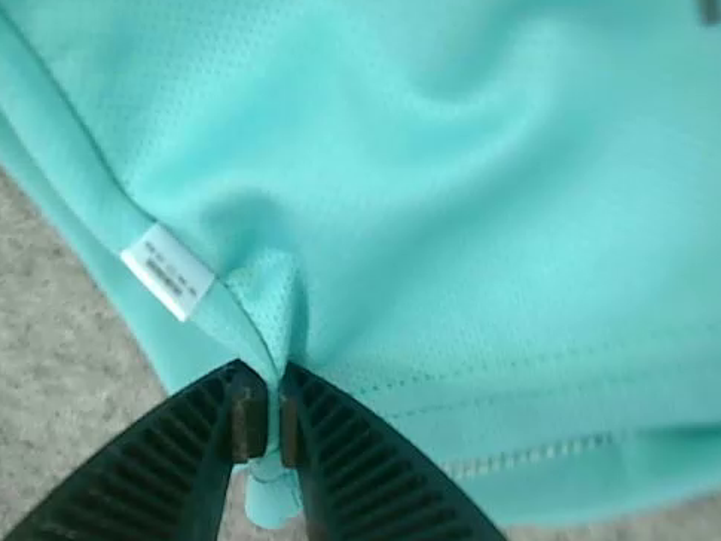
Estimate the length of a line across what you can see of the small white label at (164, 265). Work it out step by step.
Physical size ~ 1.8 cm
Edge pixels: (138, 239), (199, 300)
Size in pixels = sqrt((199 - 138)**2 + (300 - 239)**2) = 86 px
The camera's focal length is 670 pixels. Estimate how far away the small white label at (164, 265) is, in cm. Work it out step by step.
Depth = focal length * physical size / size in pixels = 670 * 1.8 / 86 = 14.0 cm
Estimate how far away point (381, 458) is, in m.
0.102
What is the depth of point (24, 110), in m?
0.133
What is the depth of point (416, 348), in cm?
15.0
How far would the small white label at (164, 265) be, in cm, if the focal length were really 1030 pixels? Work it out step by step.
Depth = focal length * physical size / size in pixels = 1030 * 1.8 / 86 = 21.6 cm
